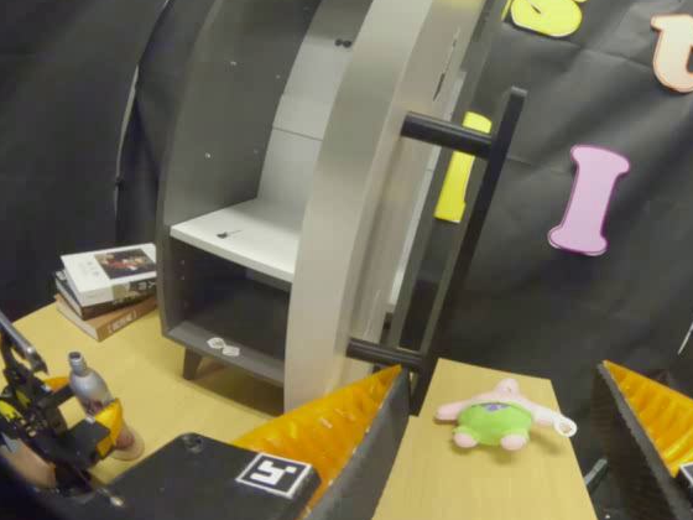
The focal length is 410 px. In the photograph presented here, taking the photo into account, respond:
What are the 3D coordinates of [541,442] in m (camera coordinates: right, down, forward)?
(0.344, 0.429, 0.652)

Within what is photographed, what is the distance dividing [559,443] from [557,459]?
2.21 inches

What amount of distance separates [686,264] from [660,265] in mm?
71

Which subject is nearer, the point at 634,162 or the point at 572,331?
the point at 634,162

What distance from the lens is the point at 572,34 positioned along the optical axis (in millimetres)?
669

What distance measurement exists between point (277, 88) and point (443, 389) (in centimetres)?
78.8

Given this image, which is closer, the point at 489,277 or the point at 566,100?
the point at 566,100

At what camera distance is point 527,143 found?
2.572 ft

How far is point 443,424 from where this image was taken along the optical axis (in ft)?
2.354

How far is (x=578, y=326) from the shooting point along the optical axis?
0.838 meters

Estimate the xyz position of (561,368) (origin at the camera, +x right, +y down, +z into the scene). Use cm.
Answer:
(52.4, 33.5, 88.4)

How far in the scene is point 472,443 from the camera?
0.626m

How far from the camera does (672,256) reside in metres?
0.694

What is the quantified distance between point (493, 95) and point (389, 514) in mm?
955

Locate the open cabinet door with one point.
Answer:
(392, 173)

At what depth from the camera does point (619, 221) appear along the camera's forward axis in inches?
28.98

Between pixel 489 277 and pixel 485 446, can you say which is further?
pixel 489 277

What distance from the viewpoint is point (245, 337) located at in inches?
27.22
